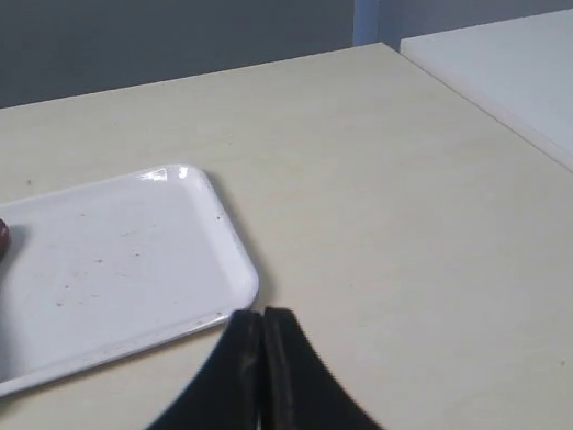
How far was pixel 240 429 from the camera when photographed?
73 mm

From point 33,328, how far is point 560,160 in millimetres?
442

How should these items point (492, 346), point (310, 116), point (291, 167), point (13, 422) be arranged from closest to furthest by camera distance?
point (13, 422), point (492, 346), point (291, 167), point (310, 116)

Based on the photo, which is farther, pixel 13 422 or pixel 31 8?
pixel 31 8

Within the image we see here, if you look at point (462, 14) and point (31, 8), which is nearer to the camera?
point (31, 8)

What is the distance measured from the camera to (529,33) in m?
0.70

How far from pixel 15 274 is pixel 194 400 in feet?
1.18

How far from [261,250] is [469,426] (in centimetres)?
17.9

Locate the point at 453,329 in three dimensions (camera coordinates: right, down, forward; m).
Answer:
(0.102, 0.070, 0.338)

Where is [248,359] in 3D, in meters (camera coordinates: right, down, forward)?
(-0.006, 0.025, 0.093)

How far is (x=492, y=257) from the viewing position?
387 millimetres

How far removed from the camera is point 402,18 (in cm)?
98.7

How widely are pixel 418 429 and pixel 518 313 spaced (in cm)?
10.9

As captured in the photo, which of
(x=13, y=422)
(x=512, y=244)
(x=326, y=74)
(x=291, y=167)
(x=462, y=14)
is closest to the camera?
(x=13, y=422)

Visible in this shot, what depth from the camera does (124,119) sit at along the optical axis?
23.05 inches

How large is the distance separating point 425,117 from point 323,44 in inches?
18.06

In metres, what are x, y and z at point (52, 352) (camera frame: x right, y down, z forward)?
(-0.143, 0.084, 0.330)

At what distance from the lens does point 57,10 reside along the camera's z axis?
29.86 inches

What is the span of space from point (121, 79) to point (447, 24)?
0.61m

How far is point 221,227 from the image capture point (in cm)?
41.4

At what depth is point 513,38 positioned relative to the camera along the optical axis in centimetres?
68.7

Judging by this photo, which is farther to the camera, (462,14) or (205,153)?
(462,14)

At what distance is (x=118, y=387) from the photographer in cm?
31.0
